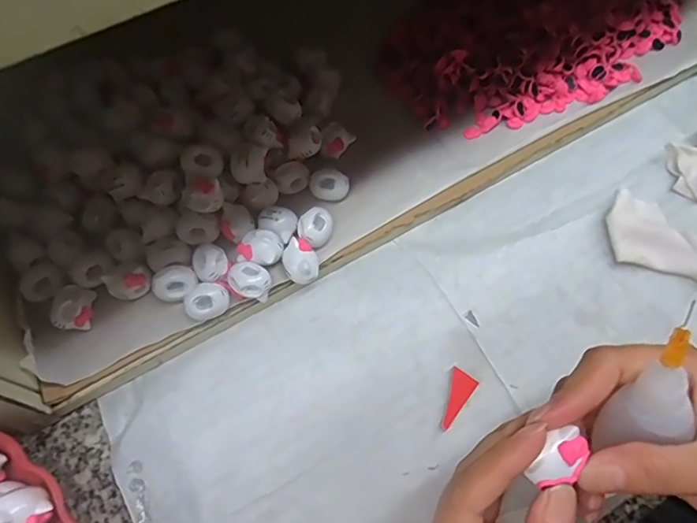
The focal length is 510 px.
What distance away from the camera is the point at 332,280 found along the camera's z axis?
33.3 cm

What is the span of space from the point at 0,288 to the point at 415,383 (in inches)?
9.89

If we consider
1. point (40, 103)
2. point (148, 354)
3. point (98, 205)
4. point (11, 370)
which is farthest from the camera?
point (40, 103)

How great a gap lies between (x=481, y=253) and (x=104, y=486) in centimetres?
26.6

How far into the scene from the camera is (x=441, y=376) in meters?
0.301

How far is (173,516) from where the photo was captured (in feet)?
0.898

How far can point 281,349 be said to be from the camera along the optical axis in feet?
1.027

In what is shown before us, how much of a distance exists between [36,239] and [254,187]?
0.467ft

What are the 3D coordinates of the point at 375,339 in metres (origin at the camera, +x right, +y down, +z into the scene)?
(0.017, 0.048, 0.311)

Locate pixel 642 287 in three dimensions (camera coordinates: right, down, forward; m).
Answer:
(0.187, 0.017, 0.325)

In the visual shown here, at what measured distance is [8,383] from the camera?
10.20 inches

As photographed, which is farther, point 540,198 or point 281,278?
point 540,198

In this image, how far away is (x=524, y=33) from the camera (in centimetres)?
37.6

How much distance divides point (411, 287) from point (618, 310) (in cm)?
13.1

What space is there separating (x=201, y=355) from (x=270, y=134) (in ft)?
0.482

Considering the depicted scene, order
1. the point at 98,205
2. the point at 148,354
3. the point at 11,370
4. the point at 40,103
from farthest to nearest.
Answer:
1. the point at 40,103
2. the point at 98,205
3. the point at 148,354
4. the point at 11,370

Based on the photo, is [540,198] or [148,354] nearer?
[148,354]

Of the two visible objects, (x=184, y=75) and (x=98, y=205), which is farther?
(x=184, y=75)

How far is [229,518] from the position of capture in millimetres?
272

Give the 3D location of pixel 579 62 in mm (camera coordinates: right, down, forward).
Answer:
(175, -150, 385)

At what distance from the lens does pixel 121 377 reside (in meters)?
0.302

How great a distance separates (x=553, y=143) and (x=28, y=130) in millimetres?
377

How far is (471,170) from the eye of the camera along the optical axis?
1.161 feet
